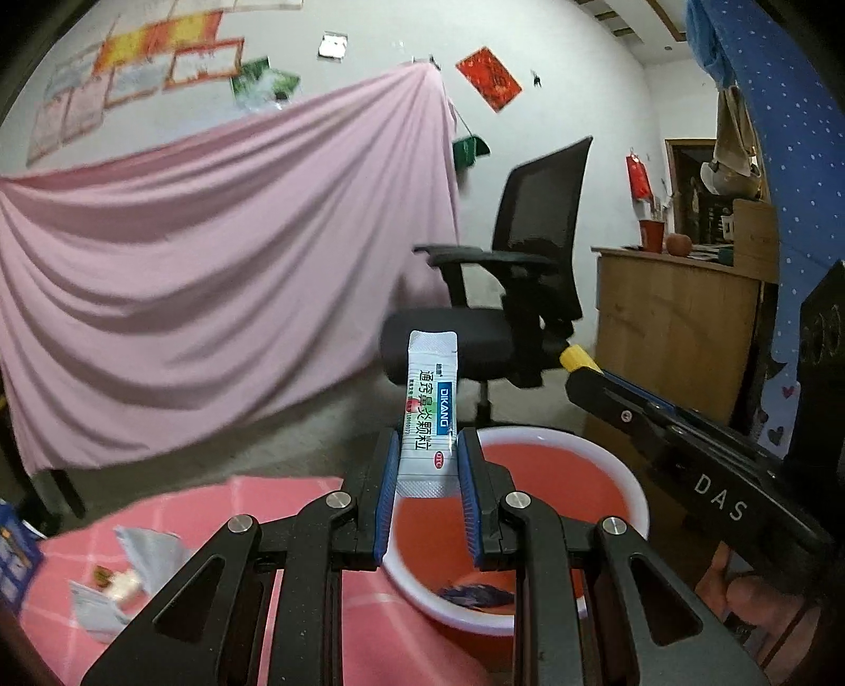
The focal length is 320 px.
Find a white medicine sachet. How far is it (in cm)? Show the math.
Location: (430, 406)
Endpoints: (404, 413), (455, 415)
Size in the image = √((455 − 404)² + (415 − 413)²) = 51 px
Physical size ≈ 2.0 cm
Distance from the camera = focal length × physical size ÷ size in the image = 320 × 2.0 ÷ 51 = 12.5 cm
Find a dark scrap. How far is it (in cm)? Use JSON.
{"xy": [475, 595], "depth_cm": 40.4}
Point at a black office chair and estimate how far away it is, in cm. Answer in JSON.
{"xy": [527, 274], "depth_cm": 53.2}
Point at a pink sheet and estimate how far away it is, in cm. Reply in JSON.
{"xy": [212, 253], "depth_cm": 76.0}
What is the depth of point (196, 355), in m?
0.791
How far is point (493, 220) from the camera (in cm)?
130.4
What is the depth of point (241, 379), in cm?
88.5
